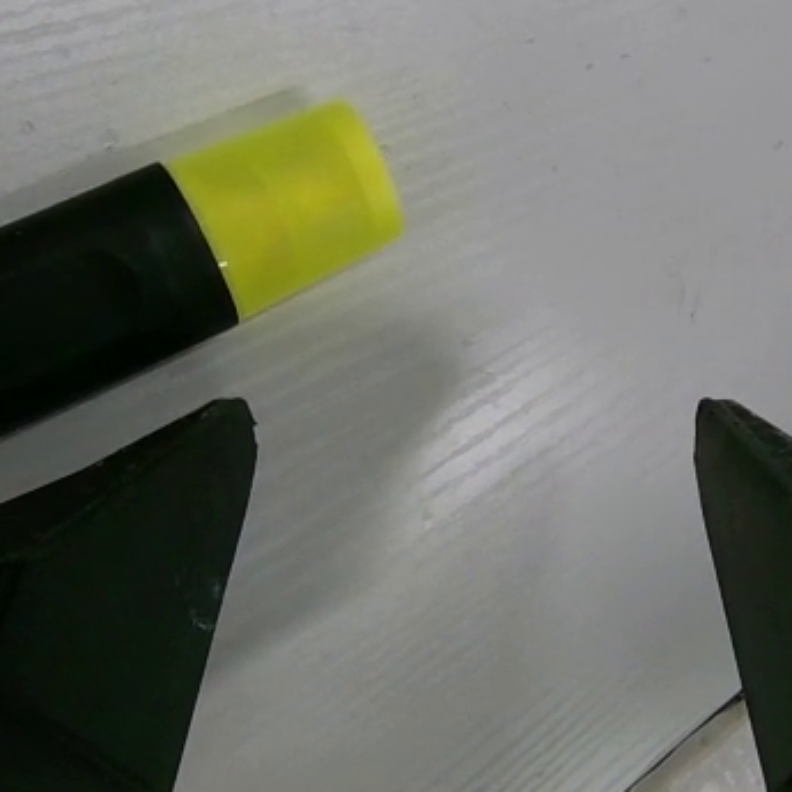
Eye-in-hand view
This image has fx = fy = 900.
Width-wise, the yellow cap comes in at 3.1 cm.
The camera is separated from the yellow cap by 13.9 cm.
